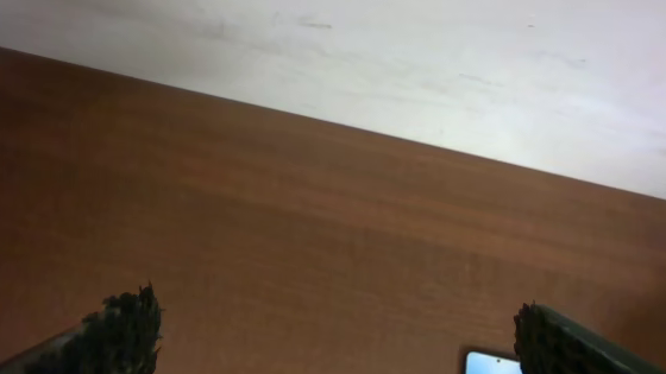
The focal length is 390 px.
> Could you estimate how far the spot at pixel (569, 101) is from the camera? [m] Answer in a sentence.
The distance between the lens and the spot at pixel (569, 101) is 0.433 m.
> Depth check: is the spot at pixel (527, 16) in front of the spot at pixel (353, 220) from the camera's point of view? (Y/N)
Y
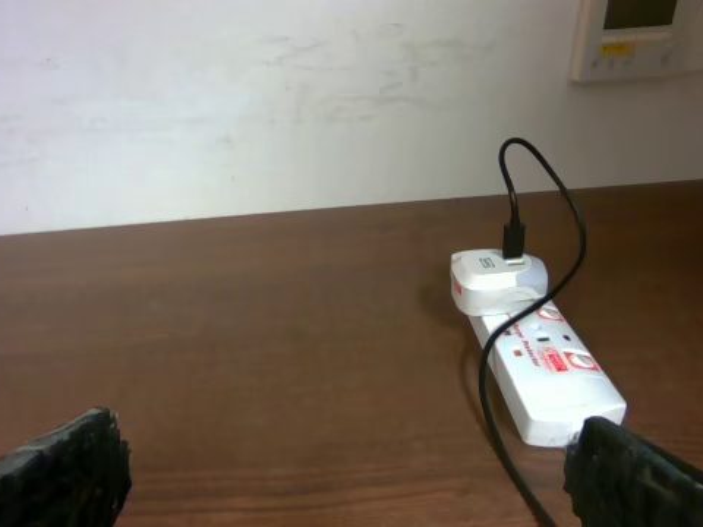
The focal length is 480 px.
> Could you estimate how far the spot at pixel (341, 136) is from the camera? [m] Answer in a sentence.
The distance between the lens and the spot at pixel (341, 136) is 0.579 m.
> Depth check: is the spot at pixel (349, 46) in front of the spot at pixel (503, 346) from the camera's point of view? (Y/N)
N
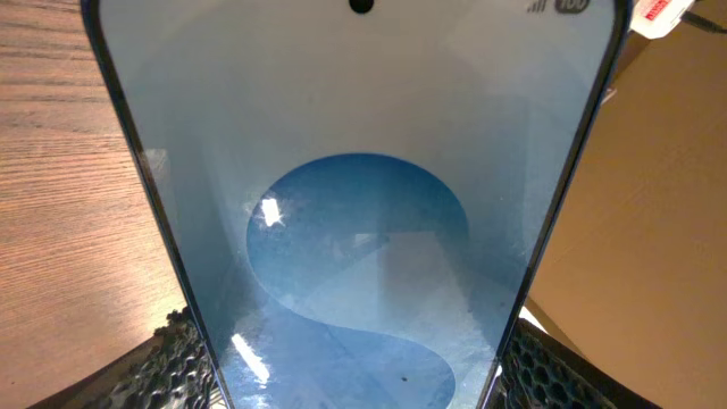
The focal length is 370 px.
> Could you estimate how far the spot at pixel (634, 245) is from the camera? [m] Answer in a sentence.
The distance between the lens and the spot at pixel (634, 245) is 0.713 m.
> Depth check: is the spot at pixel (105, 309) in front of the spot at pixel (32, 264) from the camera's point of view? (Y/N)
N
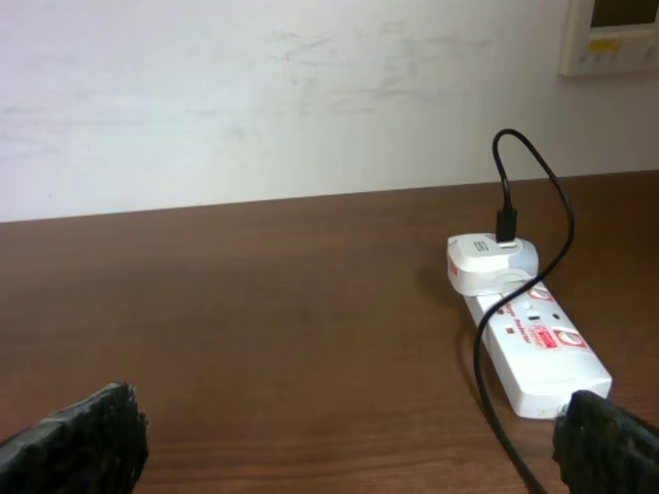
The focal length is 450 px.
> Could you estimate how far the spot at pixel (55, 260) is from the camera? [m] Answer in a sentence.
The distance between the lens and the spot at pixel (55, 260) is 0.527 m.
> Depth check: is the spot at pixel (592, 273) in front of the spot at pixel (328, 238) from the camera's point of view? (Y/N)
Y
